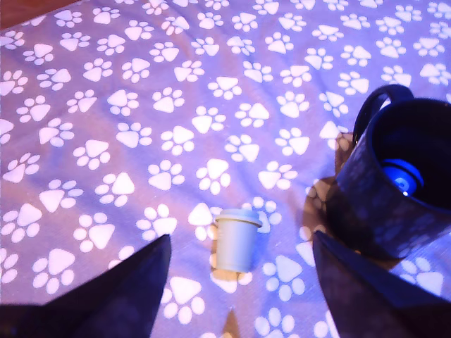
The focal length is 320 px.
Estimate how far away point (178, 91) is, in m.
0.330
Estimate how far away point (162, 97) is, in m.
0.326
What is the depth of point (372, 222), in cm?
21.1
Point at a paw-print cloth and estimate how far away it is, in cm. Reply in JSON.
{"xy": [141, 106], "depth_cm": 32.1}
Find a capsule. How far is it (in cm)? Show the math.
Position in the image: (402, 177)
Edges: (391, 159), (416, 189)
Size in the image = √((416 - 391)² + (189 - 159)²) = 39 px
Physical size ≈ 2.8 cm
Depth = focal length · physical size / size in the image = 320 · 2.8 / 39 = 23.0 cm
